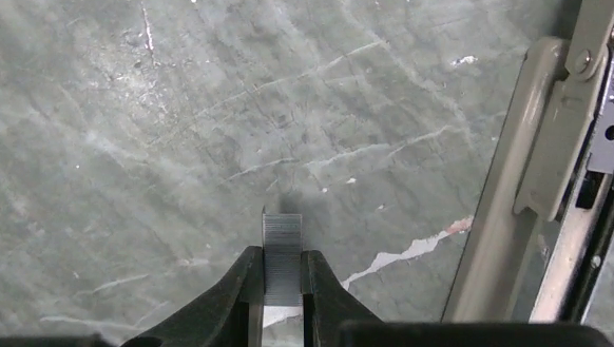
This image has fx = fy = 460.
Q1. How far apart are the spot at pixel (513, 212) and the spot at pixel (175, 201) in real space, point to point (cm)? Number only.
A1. 11.1

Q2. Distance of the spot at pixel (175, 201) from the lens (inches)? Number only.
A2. 6.1

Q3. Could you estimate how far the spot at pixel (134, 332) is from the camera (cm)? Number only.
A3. 17.1

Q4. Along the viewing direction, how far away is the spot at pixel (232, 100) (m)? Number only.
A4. 0.146

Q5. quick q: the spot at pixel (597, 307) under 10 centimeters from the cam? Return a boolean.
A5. false

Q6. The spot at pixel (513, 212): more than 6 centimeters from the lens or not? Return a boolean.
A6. true

